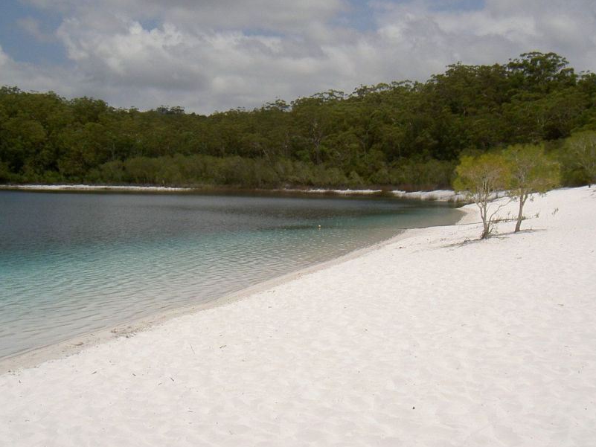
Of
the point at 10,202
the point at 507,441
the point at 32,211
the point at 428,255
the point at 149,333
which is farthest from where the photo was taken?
the point at 10,202

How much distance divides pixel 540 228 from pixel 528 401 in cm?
1681

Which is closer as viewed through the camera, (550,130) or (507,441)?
(507,441)

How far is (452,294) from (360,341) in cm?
333

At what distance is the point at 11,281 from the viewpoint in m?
14.4

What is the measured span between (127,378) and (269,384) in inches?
77.7

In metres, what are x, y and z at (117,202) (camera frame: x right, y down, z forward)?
(-22.30, -2.57, 59.68)

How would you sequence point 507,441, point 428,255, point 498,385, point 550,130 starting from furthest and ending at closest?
point 550,130 > point 428,255 > point 498,385 > point 507,441

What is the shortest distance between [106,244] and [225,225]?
9800mm

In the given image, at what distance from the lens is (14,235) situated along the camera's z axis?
26238 mm

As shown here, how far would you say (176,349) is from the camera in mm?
7601

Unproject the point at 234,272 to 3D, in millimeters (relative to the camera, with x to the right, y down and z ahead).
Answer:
(-2073, 1603, 15986)

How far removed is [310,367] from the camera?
21.4 feet

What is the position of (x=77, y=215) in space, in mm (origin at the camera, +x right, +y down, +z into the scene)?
(-18137, -672, 39818)

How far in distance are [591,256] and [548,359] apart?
777 centimetres

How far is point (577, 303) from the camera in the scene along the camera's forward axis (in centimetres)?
855

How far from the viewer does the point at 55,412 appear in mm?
5552

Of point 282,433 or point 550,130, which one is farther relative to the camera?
point 550,130

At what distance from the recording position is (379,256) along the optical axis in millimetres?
16892

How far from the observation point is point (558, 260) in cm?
1242

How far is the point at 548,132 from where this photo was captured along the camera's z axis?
80.2m

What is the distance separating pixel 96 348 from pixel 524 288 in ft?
26.6

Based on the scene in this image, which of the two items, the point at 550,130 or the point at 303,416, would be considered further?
the point at 550,130
